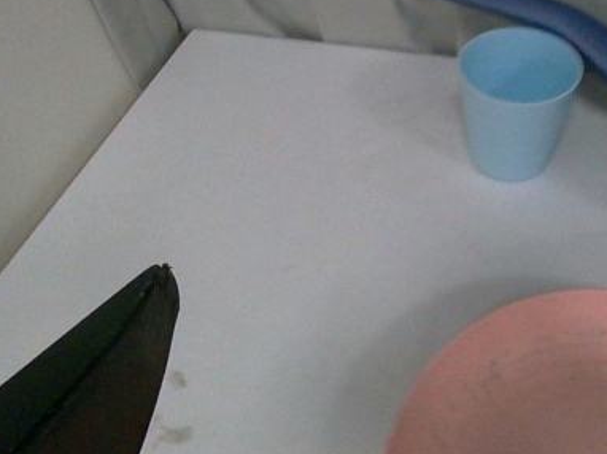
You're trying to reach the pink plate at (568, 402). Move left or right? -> right
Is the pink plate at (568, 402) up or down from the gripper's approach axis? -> down
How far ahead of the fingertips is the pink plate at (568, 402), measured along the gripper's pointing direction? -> 13.8 centimeters
